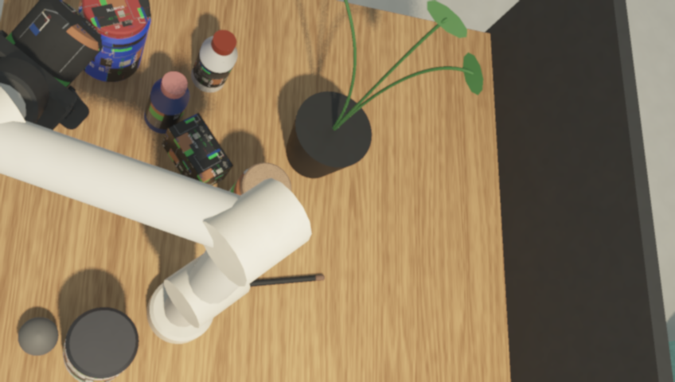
From this vantage point, how far off is the box at [197, 151]?
Answer: About 93.3cm.
distance from camera to the bottle at [166, 102]?
Answer: About 90.9cm.
need distance the box at [197, 151] to the pen at [286, 280]
Answer: About 20.3cm.
Compare the depth of the pen at [286, 280] and the ball at [38, 336]; which is closer to the camera?
Answer: The ball.
the depth at pixel [539, 66]?
Answer: About 108.7cm.
Distance of the ball at [38, 336] relative to the bottle at [166, 102]?
Answer: About 30.5cm.
Please tell me the depth of pixel [114, 42] as seen from the camera.
Answer: About 87.9cm.
